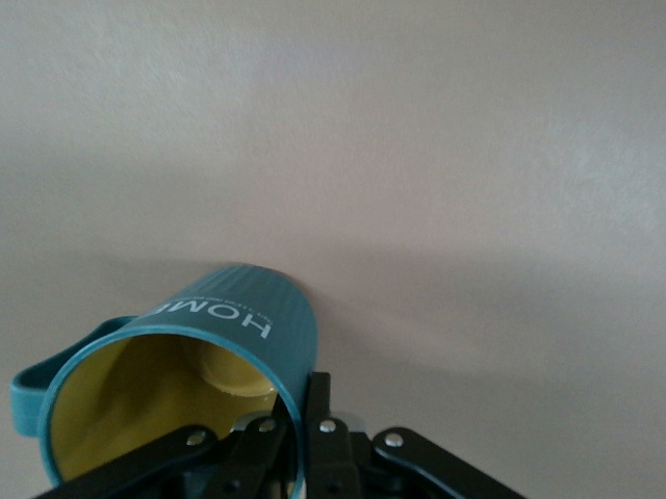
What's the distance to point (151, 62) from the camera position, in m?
About 0.195 metres from the camera.
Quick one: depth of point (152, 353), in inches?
About 7.8 inches.
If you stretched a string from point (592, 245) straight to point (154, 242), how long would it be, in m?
Approximately 0.229 metres.
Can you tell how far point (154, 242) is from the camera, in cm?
Close to 21.2 centimetres.
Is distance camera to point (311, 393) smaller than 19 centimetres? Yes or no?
yes
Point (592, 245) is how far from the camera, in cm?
The camera is 20.6 centimetres from point (592, 245).
